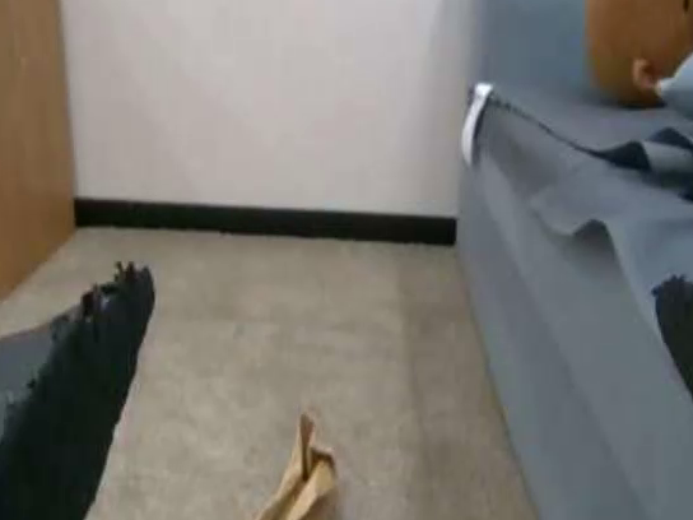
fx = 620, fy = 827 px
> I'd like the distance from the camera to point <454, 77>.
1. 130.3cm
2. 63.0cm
1. 130.3cm
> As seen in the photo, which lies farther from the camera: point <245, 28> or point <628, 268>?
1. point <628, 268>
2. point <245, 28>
2. point <245, 28>
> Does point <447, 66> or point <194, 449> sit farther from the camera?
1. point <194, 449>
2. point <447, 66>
2. point <447, 66>
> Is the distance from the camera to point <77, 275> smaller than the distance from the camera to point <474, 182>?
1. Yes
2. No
2. No
